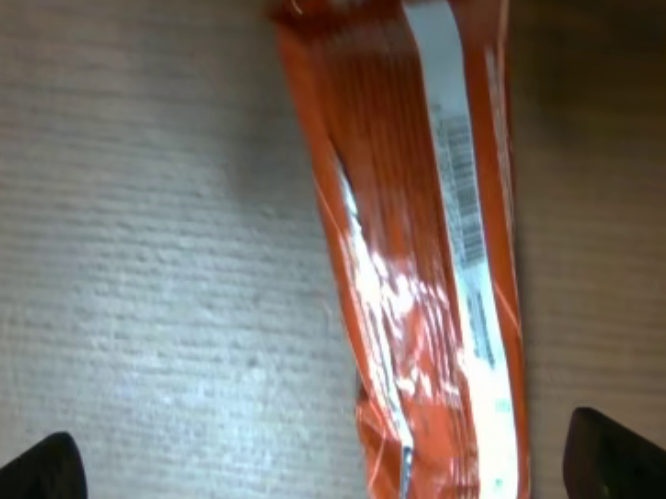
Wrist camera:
(1) What distance separates pixel (633,378) from the camera?
Solution: About 6 inches.
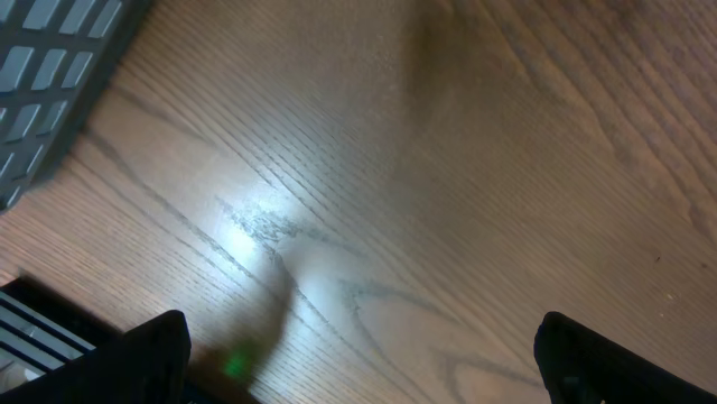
(2) What distance separates pixel (449,124) from the camera?
Solution: About 11 inches.
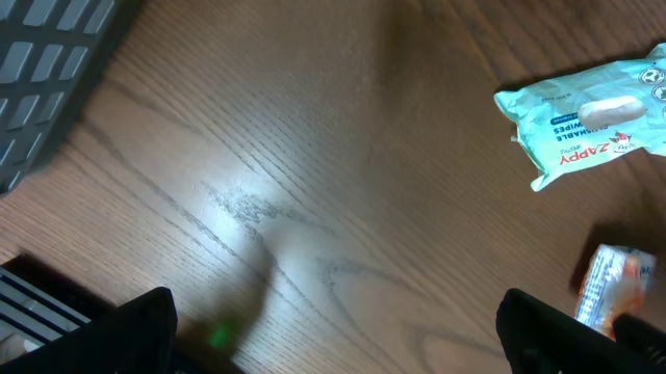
(3) What distance separates pixel (194,309) from the camera?
Solution: About 13 inches.
